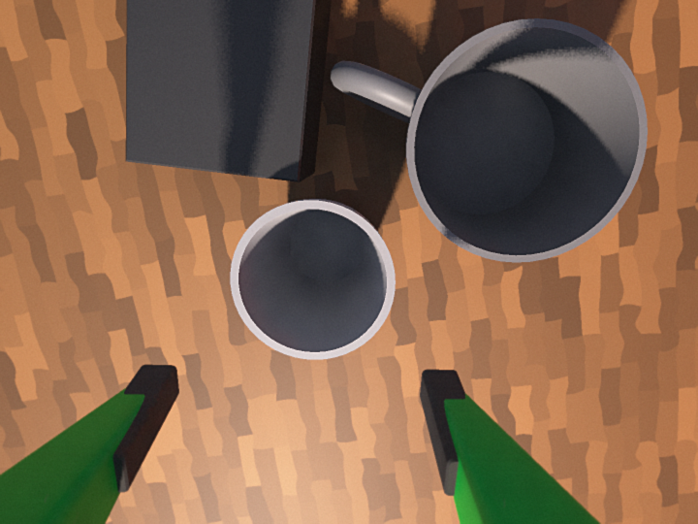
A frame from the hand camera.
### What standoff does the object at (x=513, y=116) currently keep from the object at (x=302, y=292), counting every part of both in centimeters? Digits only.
1.7

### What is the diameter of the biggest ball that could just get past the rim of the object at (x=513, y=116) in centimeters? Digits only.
7.3

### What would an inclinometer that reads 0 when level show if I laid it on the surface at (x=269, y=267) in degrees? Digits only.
81

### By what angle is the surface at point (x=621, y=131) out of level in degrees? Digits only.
86

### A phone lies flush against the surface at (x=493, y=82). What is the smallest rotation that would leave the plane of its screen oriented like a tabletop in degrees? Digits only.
0

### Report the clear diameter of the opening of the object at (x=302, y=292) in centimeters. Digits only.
5.3

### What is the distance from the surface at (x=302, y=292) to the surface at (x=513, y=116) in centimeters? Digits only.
12.3

